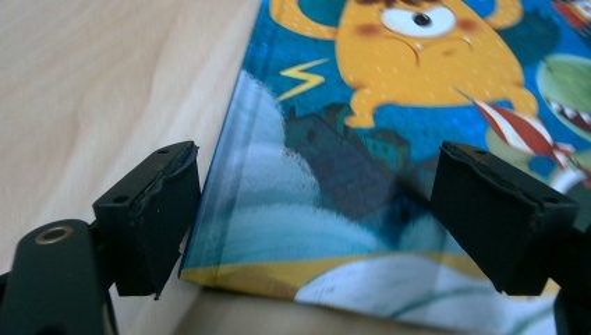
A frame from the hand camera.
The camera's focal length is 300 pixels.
Does point [275, 249] appear deeper in the image than point [262, 88]? -> no
Does point [77, 190] appear deeper in the image than point [137, 288]? -> yes
Does point [559, 208] appear deeper in the image than point [371, 243]? -> no
